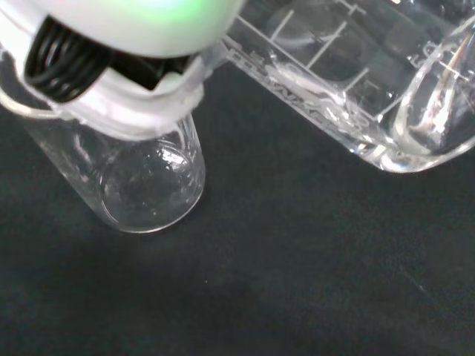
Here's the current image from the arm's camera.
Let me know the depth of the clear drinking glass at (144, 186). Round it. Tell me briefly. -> The depth is 21 cm.
